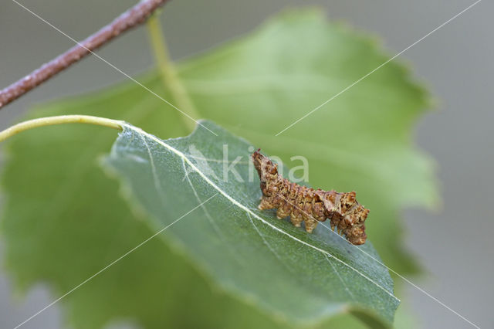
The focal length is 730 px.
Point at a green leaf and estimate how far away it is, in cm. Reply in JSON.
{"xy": [245, 228], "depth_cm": 8.7}
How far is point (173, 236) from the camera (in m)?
0.07
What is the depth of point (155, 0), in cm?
10.7
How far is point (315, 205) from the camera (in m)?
0.10
